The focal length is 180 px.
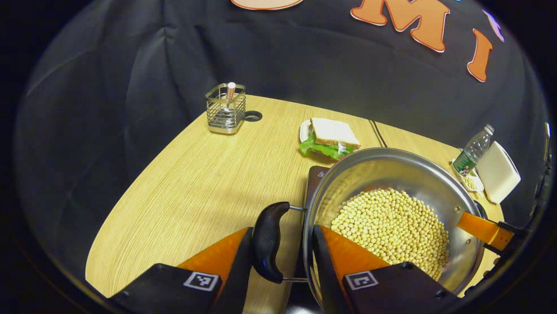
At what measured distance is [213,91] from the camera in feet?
1.18

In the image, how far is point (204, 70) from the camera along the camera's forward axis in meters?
0.60

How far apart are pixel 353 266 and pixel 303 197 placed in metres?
0.21

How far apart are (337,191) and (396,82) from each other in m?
0.51

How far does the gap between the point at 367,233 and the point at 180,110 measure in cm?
73.9

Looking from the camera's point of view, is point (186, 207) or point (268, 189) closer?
point (186, 207)

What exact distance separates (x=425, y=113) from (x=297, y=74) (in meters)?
0.49

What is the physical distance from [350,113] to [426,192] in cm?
44.0

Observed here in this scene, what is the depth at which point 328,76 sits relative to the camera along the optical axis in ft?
1.67

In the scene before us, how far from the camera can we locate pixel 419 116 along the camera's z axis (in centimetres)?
49.1

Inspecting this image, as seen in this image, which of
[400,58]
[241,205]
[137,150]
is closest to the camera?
[241,205]

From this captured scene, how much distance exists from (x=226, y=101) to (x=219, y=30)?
42.4cm

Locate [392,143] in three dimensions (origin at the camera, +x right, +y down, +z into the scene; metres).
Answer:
(0.337, -0.043, 0.457)

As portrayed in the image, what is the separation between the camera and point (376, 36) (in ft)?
1.17

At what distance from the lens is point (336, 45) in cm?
42.2

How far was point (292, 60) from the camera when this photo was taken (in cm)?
50.1

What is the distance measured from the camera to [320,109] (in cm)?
56.0

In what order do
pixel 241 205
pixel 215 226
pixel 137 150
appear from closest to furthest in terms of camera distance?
1. pixel 215 226
2. pixel 241 205
3. pixel 137 150

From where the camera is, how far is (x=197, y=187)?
270mm

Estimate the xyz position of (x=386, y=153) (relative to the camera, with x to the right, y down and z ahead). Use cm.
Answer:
(14.1, -0.5, 20.6)

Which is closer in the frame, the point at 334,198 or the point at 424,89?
the point at 334,198

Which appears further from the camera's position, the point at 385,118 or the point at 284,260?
the point at 385,118

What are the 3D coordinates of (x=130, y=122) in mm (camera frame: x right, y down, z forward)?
(-508, -131, 451)
